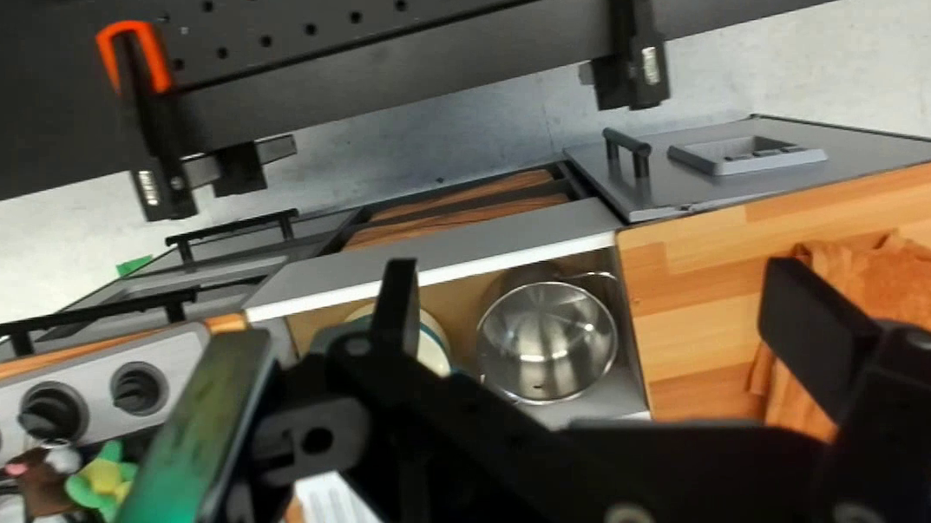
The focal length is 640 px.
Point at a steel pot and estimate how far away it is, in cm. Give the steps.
Position in the image: (546, 341)
Opposite edges: (476, 356), (616, 327)
Span in pixels = √((616 - 476)² + (356 - 327)²) = 143 px
Actual span ≈ 13.2 cm
Depth = focal length × actual span / span in pixels = 640 × 13.2 / 143 = 59.1 cm
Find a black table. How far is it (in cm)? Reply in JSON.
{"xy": [455, 46], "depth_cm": 37.4}
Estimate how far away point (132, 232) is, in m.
1.216
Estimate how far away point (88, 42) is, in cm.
37.9
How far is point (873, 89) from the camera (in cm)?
112.6
